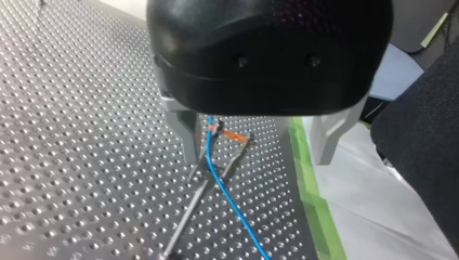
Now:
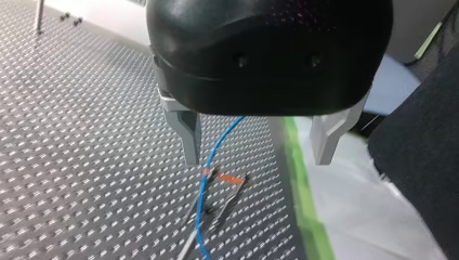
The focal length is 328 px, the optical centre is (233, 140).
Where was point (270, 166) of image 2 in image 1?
[272, 144]
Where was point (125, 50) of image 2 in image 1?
[127, 26]
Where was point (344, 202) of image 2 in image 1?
[346, 182]
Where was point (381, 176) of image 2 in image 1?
[384, 160]
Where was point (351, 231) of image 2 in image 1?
[353, 209]
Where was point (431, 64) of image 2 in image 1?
[437, 52]
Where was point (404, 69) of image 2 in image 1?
[408, 58]
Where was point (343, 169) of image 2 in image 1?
[346, 152]
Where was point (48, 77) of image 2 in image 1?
[50, 47]
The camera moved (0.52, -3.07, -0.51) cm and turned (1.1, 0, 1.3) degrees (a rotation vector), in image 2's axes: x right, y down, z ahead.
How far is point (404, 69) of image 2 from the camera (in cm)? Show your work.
Match in image 1: (408, 58)
Lens distortion: small
Without the rotation = (408, 58) rotated by (-1.1, 0, -1.3) degrees = (405, 61)
Parallax in y = 61 - 69 = -8 px, too small to triangulate
Estimated depth: about 122.8 cm
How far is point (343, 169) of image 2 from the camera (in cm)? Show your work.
Match in image 1: (346, 152)
Lens distortion: small
Without the rotation = (346, 152) rotated by (-1.1, 0, -1.3) degrees = (346, 156)
Parallax in y = 156 - 169 = -13 px
Pixels from centre = 156 - 140 = 16 px
Depth = (focal length * move down - pixels from centre * move ahead) / parallax = (328 * (-3.07) - 16 * (-0.51)) / (-13) = (-1006.96 - (-8.16)) / (-13) = -998.8 / (-13) = 76.8 cm
